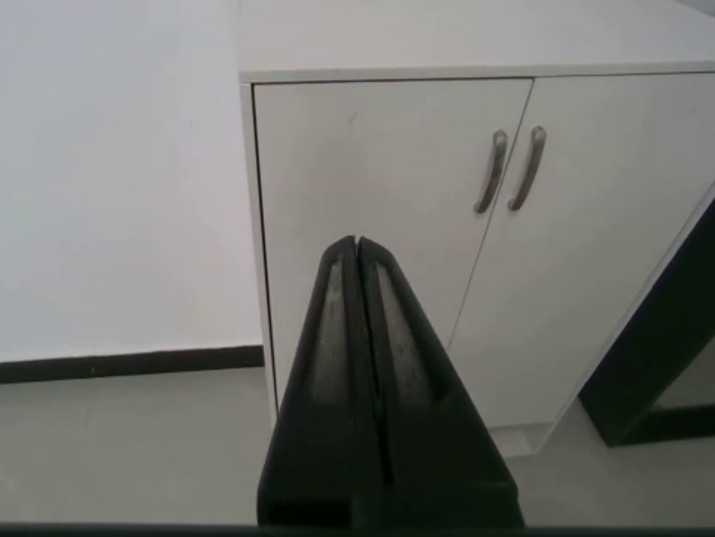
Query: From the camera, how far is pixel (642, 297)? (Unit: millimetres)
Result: About 608mm
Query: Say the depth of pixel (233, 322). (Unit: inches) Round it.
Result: About 35in
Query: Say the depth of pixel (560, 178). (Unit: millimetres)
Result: About 467mm
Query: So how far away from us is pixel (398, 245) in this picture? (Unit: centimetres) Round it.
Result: About 48cm
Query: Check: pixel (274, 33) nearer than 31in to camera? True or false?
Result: True
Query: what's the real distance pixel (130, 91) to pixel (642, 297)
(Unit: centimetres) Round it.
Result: About 66cm
